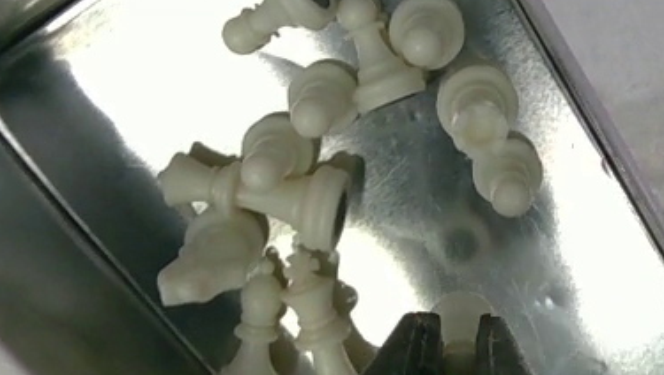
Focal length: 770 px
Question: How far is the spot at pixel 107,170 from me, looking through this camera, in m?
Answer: About 0.192 m.

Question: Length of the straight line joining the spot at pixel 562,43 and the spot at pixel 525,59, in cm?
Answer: About 0.9 cm.

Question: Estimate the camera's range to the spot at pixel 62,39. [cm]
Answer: About 18.4 cm.

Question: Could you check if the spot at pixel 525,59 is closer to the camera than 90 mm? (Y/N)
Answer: N.

